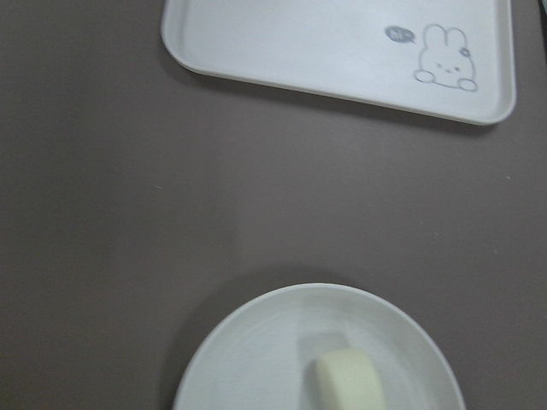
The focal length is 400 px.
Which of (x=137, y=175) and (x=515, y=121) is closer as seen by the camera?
(x=137, y=175)

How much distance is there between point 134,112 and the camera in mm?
314

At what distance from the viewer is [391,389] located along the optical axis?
0.29 metres

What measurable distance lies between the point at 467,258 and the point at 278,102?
0.663ft

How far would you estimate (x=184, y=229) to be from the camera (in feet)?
0.98

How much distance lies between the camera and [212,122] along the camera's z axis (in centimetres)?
32.1

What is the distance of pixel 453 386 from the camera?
0.934ft

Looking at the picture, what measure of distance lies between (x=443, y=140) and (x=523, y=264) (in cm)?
12.3

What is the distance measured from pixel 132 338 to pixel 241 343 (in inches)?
3.00

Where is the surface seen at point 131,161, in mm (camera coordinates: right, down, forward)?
(-109, -35, 305)

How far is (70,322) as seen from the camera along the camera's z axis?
0.900 feet

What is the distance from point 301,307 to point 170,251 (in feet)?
0.34

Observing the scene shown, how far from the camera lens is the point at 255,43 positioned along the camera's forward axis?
0.34m

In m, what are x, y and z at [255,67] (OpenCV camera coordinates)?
(-0.015, -0.119, 0.336)

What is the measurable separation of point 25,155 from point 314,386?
270 millimetres

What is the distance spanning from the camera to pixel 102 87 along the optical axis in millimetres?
315

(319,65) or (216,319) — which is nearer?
(216,319)

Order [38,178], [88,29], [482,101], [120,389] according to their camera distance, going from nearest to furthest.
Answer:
[120,389] → [38,178] → [88,29] → [482,101]

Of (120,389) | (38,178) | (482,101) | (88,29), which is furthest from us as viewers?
(482,101)

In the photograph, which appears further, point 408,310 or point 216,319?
point 408,310

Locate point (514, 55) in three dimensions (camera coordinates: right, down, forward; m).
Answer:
(0.228, -0.144, 0.376)

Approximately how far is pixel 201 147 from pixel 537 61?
329mm

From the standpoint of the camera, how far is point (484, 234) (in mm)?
330
